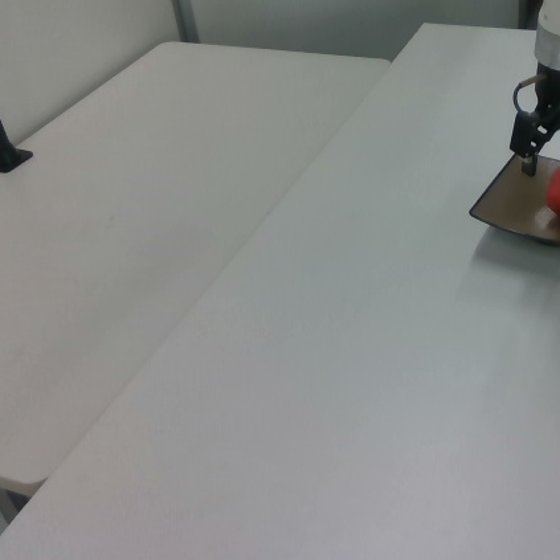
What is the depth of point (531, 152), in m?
1.09
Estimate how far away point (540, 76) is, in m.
1.04
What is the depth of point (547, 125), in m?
1.07
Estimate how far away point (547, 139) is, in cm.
107.9
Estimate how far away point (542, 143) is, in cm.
108.6
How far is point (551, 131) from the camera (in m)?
1.07
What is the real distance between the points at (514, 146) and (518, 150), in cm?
0.9
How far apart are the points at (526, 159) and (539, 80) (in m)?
0.12
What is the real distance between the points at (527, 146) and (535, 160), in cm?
4.1
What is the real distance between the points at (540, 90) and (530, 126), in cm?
4.9
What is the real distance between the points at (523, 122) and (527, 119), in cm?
0.8
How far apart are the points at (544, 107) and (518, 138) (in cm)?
5.4
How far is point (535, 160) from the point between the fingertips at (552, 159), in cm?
5.6
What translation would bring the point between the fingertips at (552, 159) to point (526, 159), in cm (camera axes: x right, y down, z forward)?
-4.5, 0.4, -4.0
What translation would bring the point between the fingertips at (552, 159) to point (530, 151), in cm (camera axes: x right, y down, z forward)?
-4.3, -0.5, -5.8
